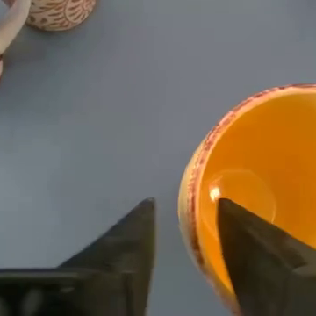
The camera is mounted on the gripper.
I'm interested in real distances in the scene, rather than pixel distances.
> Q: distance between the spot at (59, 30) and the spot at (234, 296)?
19.9 centimeters
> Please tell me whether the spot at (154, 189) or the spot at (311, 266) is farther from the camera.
The spot at (154, 189), by depth.
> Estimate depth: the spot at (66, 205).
The camera is 18.8 centimeters from the spot at (66, 205).
